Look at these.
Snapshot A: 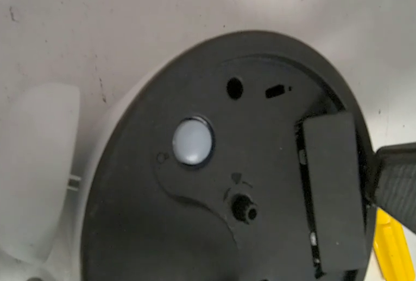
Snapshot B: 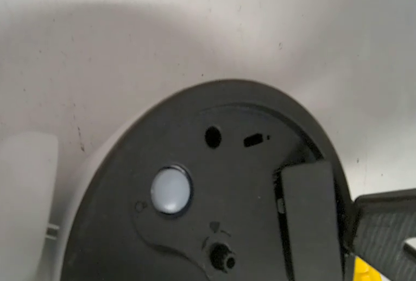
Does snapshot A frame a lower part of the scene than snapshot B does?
yes
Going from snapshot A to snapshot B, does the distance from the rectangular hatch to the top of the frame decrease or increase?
increase
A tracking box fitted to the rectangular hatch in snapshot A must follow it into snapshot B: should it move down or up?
down
